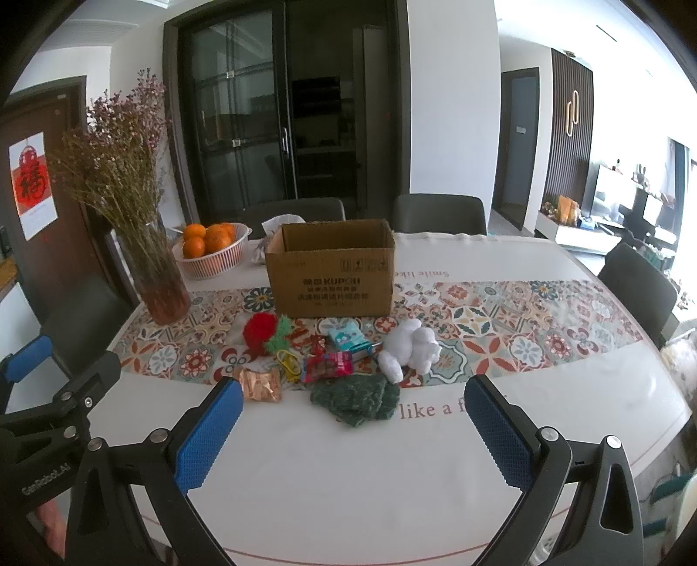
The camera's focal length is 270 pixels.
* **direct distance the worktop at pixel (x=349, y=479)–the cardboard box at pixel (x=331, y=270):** 0.34 m
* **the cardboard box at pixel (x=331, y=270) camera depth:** 0.47 m
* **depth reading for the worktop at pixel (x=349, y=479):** 0.29 m
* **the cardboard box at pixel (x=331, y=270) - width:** 0.23 m
